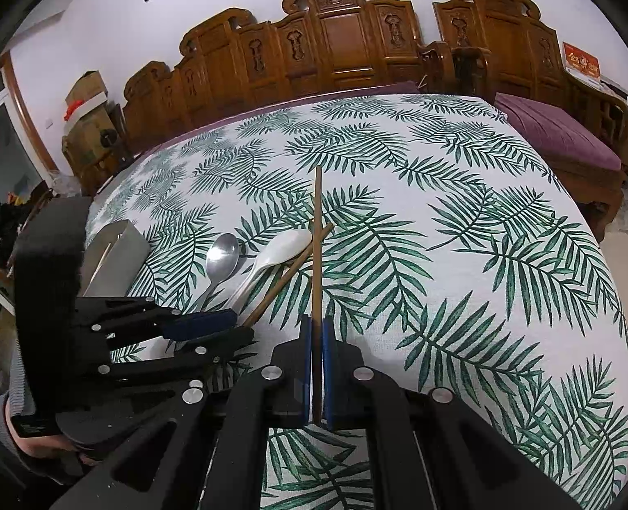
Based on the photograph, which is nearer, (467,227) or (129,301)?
(129,301)

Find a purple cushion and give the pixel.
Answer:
(556, 136)

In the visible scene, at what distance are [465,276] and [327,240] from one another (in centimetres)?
12.6

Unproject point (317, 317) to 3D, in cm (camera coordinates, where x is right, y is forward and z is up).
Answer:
(0.2, 12.3, -3.1)

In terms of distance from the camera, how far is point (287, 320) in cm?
18.8

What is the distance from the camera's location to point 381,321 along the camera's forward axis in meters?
0.167

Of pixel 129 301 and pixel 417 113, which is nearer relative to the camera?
pixel 129 301

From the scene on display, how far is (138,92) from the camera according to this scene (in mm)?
1243

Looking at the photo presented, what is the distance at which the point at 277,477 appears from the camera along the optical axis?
0.110 m

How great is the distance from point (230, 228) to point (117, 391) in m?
0.226

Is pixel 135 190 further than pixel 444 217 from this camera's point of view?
Yes

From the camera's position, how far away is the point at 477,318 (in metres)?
0.145

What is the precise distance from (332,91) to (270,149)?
0.889 meters

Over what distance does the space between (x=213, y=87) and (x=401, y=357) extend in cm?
159.8

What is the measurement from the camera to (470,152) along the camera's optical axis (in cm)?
27.6

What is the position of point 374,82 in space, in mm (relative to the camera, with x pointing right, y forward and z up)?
(279, 959, 812)

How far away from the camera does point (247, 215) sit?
11.53 inches

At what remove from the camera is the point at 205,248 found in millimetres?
273
